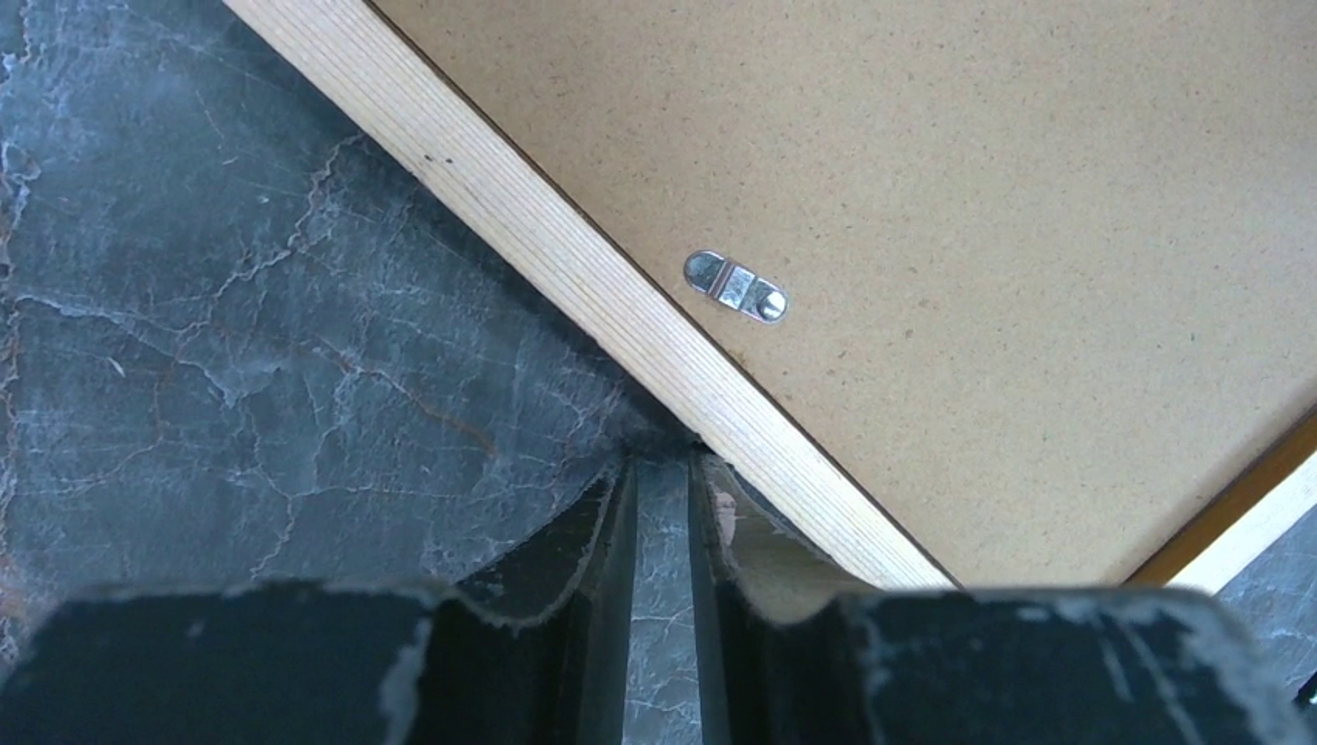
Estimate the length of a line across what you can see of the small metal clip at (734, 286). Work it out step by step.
Real size ≈ 2.4 cm
Opposite edges: (687, 262), (784, 311)
Size in pixels = √((784 - 687)² + (311 - 262)²) = 109 px
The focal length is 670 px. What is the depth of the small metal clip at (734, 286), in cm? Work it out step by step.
Distance from the camera = focal length × real size / size in pixels = 670 × 2.4 / 109 = 14.8 cm
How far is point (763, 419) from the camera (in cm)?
15.2
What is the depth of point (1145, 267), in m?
0.154
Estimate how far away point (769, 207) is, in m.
0.140
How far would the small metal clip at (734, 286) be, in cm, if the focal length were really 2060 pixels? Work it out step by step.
Distance from the camera = focal length × real size / size in pixels = 2060 × 2.4 / 109 = 45.4 cm
